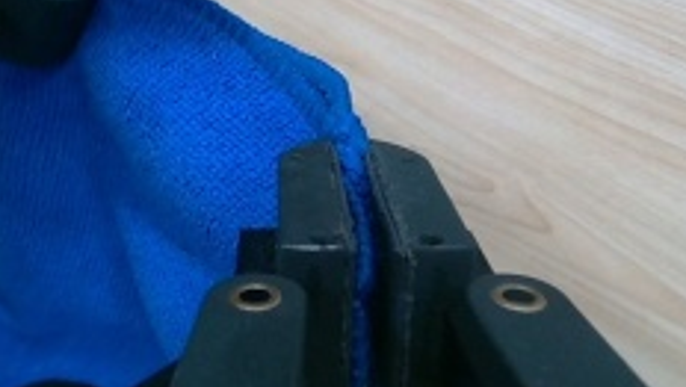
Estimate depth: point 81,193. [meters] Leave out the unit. 0.168
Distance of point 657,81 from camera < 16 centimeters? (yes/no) No
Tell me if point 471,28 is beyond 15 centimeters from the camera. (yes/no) Yes
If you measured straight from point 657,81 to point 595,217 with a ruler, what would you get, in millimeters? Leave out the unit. 85
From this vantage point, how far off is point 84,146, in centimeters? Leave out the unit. 16.0
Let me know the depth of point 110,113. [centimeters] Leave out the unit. 14.4
